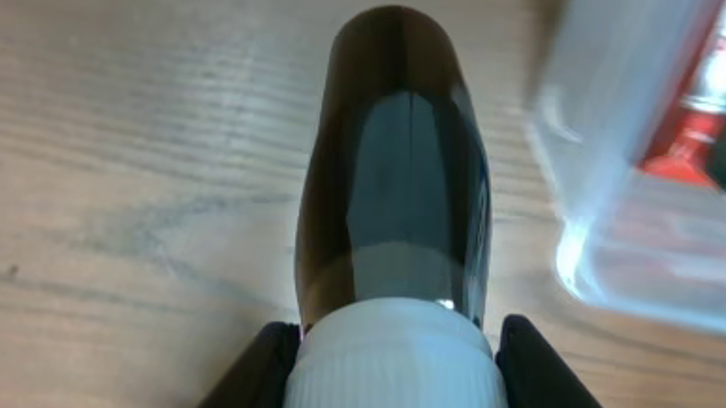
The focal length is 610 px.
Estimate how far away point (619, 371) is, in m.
0.342
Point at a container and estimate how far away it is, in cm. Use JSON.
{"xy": [689, 258], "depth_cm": 30.9}
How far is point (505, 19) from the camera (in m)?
0.254
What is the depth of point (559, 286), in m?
0.315
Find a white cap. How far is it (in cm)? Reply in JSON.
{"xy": [394, 405], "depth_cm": 7.1}
